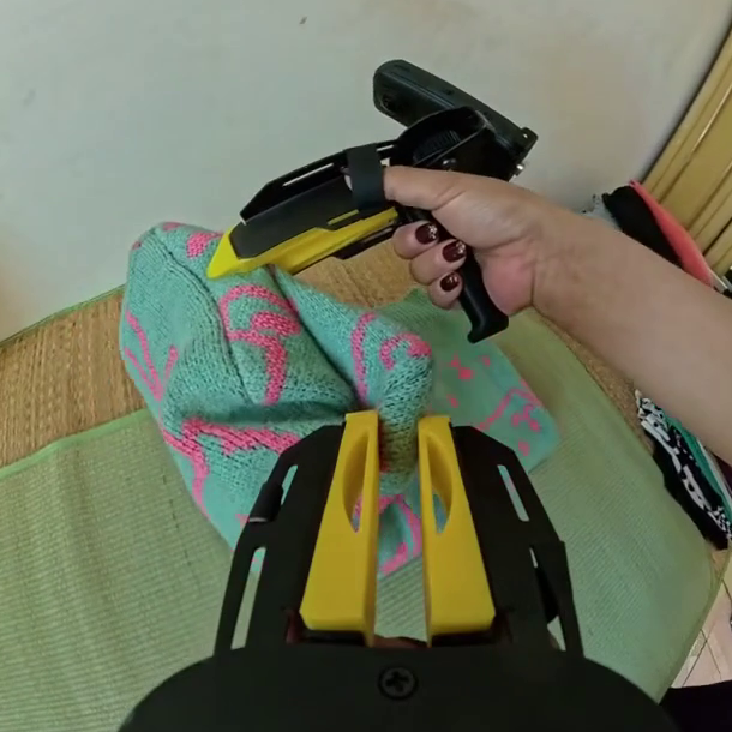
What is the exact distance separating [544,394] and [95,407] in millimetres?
595

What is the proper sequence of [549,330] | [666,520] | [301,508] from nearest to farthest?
[301,508] < [666,520] < [549,330]

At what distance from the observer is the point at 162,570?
0.24 m

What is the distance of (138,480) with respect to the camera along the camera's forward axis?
0.928ft

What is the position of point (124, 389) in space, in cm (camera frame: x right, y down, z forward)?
(-29.0, 1.5, 35.0)

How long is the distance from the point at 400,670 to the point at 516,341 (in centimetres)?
53.9

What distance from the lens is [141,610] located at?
0.21 m

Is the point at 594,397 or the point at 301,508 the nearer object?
the point at 301,508

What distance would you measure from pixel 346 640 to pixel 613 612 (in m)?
0.43

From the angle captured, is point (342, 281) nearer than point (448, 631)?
No

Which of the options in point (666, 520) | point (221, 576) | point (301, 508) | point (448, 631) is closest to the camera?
point (448, 631)

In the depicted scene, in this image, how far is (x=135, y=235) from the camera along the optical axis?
40.7 centimetres

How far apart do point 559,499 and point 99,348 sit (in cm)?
61.6

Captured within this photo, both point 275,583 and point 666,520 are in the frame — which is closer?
point 275,583

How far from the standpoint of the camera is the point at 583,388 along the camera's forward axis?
1.601 feet

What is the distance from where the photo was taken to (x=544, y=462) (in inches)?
14.40

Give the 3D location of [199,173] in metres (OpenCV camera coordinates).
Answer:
(-0.225, -0.268, 0.399)

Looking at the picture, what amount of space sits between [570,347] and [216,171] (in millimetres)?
630

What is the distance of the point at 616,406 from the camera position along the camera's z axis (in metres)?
0.48

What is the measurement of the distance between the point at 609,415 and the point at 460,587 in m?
0.55

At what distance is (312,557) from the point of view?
0.07m

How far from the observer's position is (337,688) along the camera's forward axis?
3.8cm

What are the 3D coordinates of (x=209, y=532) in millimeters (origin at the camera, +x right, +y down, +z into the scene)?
(-149, 146, 270)
